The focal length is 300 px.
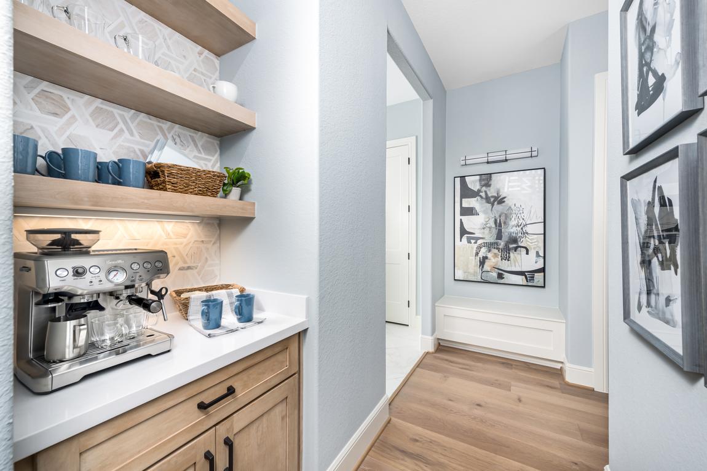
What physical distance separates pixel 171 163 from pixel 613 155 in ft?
5.86

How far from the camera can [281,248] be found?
134 centimetres

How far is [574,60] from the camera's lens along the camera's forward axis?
2.31 meters

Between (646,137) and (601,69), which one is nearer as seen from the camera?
(646,137)

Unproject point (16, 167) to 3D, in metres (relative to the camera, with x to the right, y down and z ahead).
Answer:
(-0.89, -0.18, 0.79)

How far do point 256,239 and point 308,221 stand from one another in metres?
0.33

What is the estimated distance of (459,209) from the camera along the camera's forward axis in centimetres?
328

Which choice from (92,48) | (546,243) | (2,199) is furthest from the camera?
(546,243)

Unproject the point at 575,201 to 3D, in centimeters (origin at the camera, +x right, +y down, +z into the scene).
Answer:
(174, -27, 233)

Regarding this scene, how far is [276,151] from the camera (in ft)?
4.45

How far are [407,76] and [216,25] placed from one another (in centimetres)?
162

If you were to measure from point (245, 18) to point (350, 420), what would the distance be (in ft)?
6.54

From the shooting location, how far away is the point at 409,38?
2.30 meters

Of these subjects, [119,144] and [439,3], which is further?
[439,3]

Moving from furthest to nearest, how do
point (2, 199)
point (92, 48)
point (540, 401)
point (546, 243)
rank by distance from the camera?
point (546, 243) → point (540, 401) → point (92, 48) → point (2, 199)

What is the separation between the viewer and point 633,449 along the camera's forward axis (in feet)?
3.37

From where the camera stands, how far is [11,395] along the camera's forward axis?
0.46 metres

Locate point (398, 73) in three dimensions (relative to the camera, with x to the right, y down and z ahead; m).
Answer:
(0.47, -1.68, 3.07)

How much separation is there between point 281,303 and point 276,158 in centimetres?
66

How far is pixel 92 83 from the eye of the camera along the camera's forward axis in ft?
3.30

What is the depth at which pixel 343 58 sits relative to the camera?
140cm

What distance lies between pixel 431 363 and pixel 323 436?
1.69m

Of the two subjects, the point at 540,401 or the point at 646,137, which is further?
the point at 540,401
